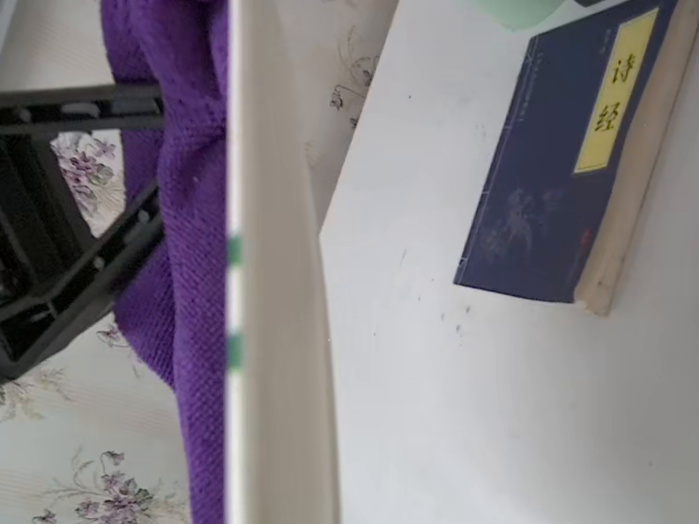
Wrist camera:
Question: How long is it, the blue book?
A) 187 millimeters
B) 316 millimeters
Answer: A

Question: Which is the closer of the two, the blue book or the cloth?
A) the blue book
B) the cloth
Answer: B

